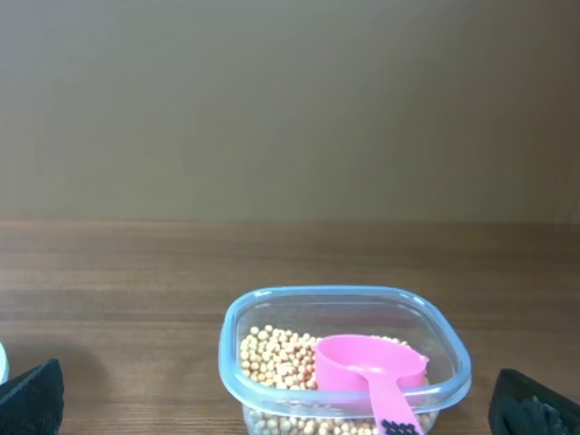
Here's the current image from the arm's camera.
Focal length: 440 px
Estimate depth: the spot at x=531, y=419. Tell me briefly.
That's 80 mm.
What's the depth of the spot at x=64, y=259 in this frame? Tell me briefly.
About 507 mm from the camera.
camera to the spot at x=231, y=198 distance pls
Tell me briefly.
Around 619 mm.
Compare the depth of the spot at x=296, y=267 and the spot at x=329, y=143; which is closer to the camera? Tell me briefly.
The spot at x=296, y=267.
Let me check the distance from the spot at x=64, y=259 to the spot at x=156, y=390. Tell me briefly.
I'd say 249 mm.
Could you estimate how far the spot at x=156, y=390 is from the camera? Tell me briefly.
It's 335 mm away.
